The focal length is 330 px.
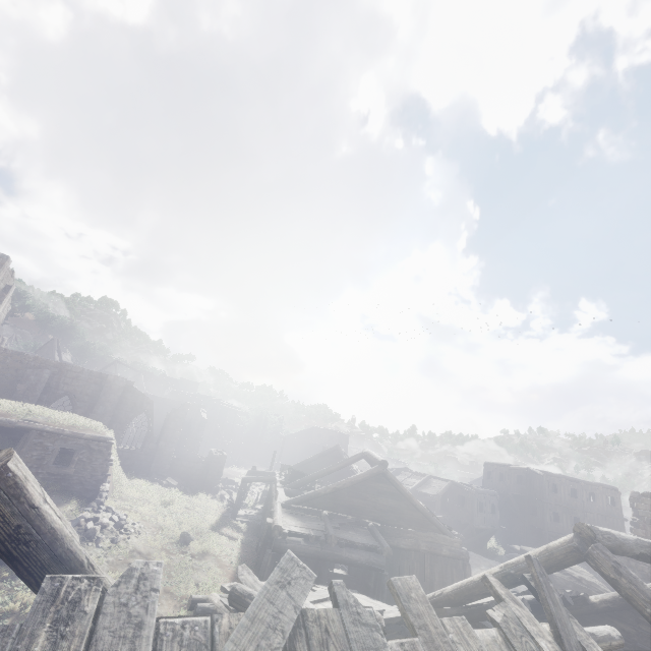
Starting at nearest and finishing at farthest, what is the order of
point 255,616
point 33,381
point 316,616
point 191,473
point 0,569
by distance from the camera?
point 255,616 < point 316,616 < point 0,569 < point 33,381 < point 191,473

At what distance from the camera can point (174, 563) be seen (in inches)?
555

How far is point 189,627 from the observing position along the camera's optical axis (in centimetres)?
242

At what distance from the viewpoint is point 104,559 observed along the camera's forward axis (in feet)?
42.1

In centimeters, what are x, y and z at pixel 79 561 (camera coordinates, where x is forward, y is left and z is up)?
(304, 229, -221)

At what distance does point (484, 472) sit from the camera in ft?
134

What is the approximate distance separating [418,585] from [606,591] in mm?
28988

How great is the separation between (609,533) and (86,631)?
872 cm

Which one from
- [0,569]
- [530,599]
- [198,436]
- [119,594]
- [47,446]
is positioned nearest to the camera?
[119,594]

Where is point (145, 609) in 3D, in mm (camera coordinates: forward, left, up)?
(2396, 1322, -2093)

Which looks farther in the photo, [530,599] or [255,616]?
[530,599]

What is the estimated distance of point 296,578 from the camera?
3.10 meters

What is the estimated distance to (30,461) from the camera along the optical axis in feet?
52.2

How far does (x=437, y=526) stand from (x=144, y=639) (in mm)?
16773

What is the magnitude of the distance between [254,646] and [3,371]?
93.6ft

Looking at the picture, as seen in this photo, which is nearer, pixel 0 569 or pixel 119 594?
pixel 119 594

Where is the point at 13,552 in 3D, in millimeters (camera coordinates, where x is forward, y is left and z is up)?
(2695, 2582, -1883)

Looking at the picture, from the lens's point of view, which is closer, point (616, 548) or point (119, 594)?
point (119, 594)

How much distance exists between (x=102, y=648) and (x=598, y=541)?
8098 mm

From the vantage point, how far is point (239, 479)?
1623 inches

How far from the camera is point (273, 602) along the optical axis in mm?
2773

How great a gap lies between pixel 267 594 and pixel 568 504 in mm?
44219

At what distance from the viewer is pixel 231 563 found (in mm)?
15531
